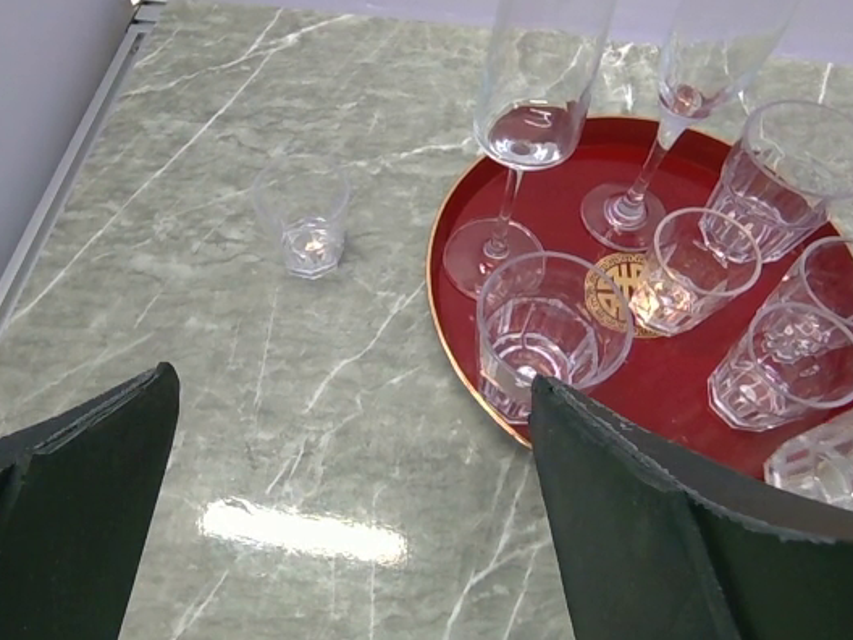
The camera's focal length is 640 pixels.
The way the gold emblem near column 626, row 267 must go, vertically in the frame, to land at the red tray near column 658, row 388 is down.
To line the red tray near column 658, row 388 up with the gripper, the robot's other arm would have to move it in this image to the left.
To line the gold emblem near column 626, row 267 up with the gripper, the robot's other arm would have to move it in this image to the left.
